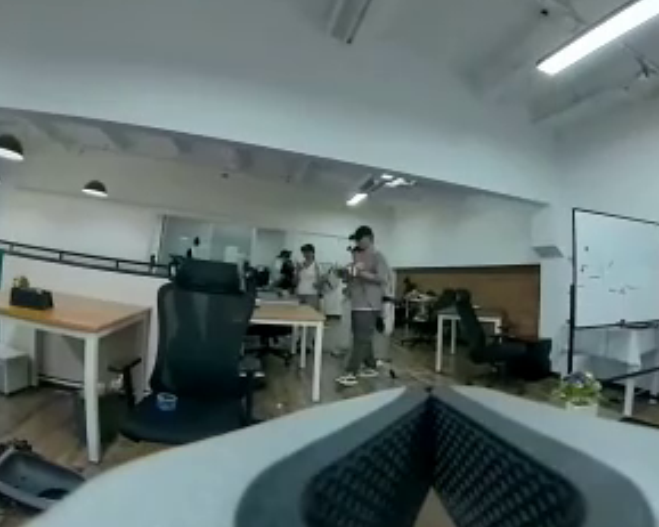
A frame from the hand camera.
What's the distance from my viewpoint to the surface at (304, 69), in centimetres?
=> Close to 297.7 centimetres.
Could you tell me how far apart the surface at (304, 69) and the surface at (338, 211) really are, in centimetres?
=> Best guess: 312.0 centimetres.
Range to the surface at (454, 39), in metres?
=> Estimated at 2.764 metres.
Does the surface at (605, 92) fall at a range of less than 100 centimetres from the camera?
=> no
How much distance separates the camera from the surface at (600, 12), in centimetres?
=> 179.7 centimetres.
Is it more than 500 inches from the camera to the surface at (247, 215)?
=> no
